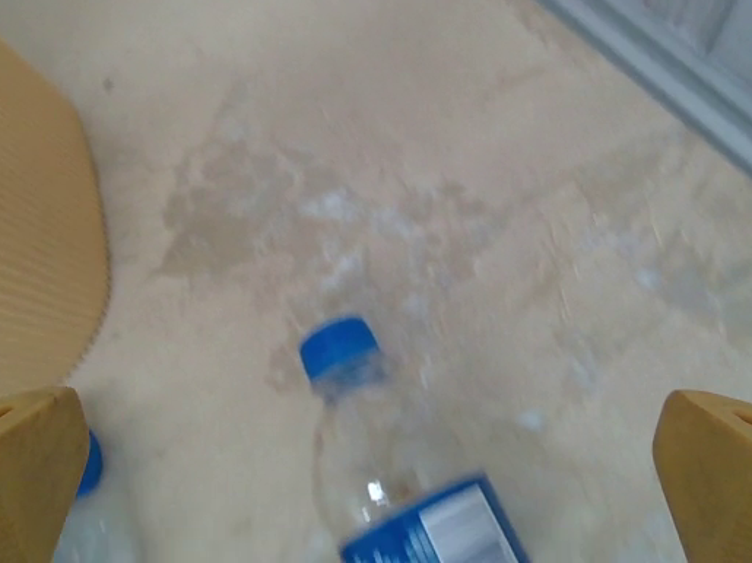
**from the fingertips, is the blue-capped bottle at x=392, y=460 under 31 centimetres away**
yes

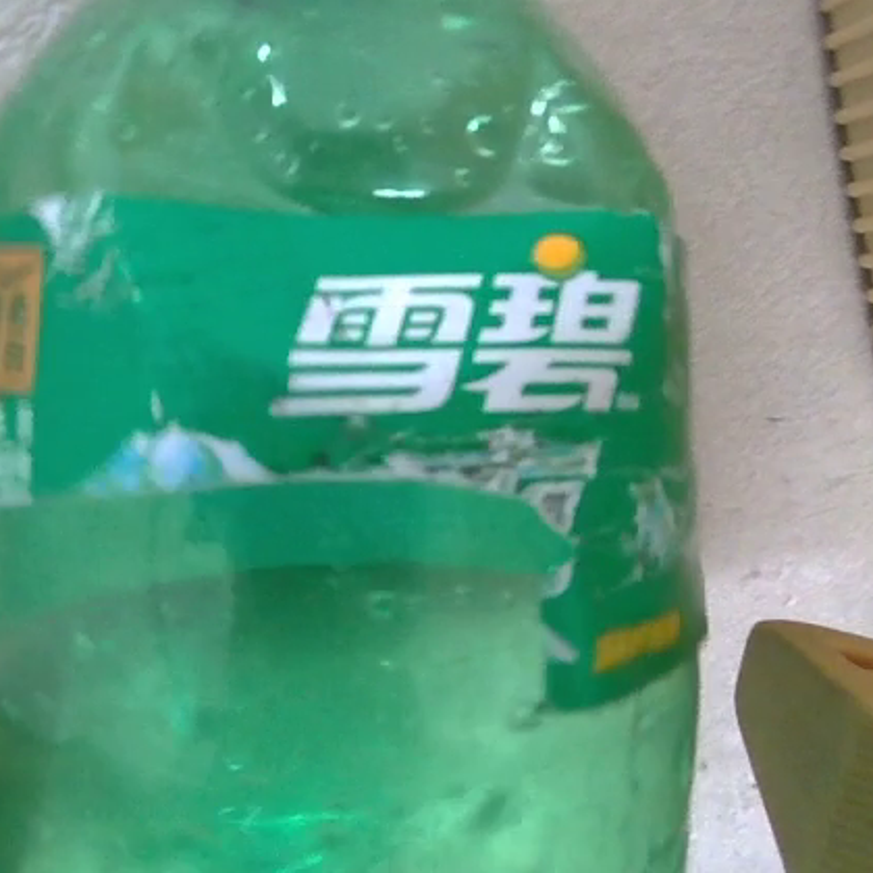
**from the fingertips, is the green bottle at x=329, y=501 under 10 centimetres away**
yes

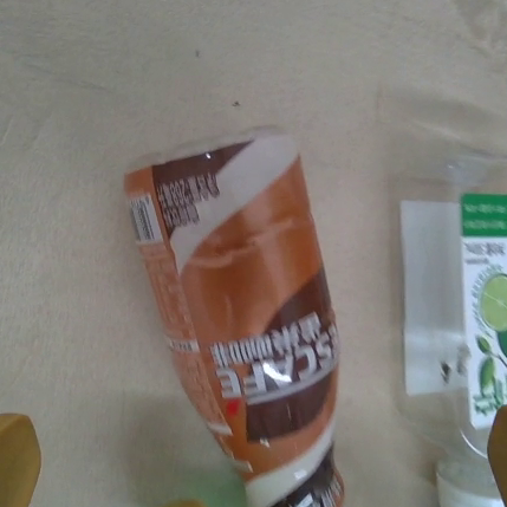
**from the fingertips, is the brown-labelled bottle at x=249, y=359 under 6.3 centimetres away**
yes

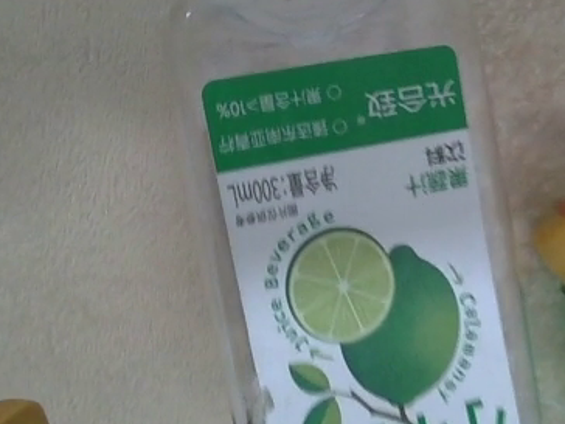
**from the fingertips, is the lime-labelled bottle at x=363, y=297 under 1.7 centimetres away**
no

